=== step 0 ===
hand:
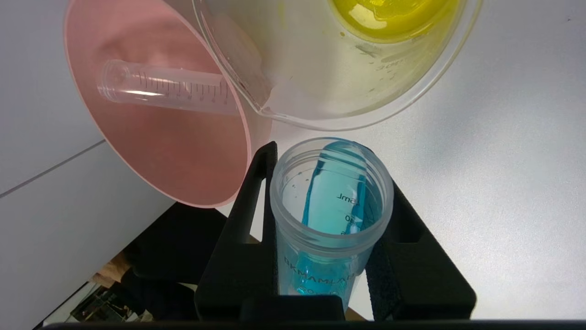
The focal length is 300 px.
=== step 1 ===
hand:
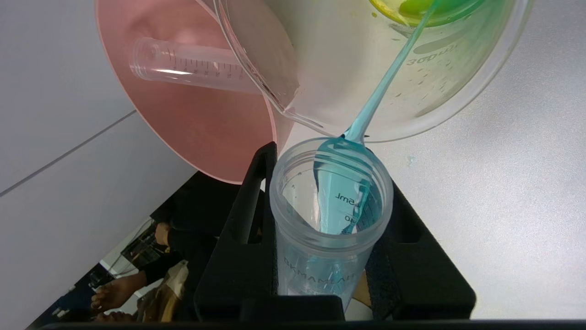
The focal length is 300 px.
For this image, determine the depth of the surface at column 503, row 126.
16.9cm
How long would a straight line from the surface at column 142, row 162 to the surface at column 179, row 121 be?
27.7cm
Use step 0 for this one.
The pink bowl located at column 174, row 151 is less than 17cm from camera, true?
No
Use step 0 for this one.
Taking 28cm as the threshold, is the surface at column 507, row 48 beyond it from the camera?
No
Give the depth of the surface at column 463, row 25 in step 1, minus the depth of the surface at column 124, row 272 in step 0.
-69.1cm
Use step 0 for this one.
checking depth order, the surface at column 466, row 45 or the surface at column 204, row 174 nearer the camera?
The surface at column 466, row 45
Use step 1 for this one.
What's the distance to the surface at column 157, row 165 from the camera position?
53.9cm
